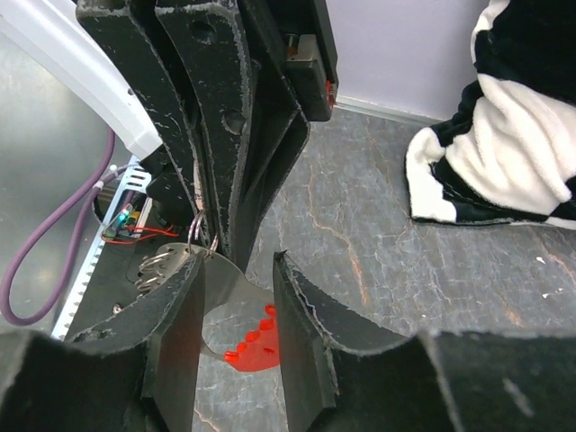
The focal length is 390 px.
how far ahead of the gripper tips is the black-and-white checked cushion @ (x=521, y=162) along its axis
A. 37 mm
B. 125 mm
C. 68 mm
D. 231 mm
D. 231 mm
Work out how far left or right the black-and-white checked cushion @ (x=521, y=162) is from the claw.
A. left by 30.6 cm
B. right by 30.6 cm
B. right by 30.6 cm
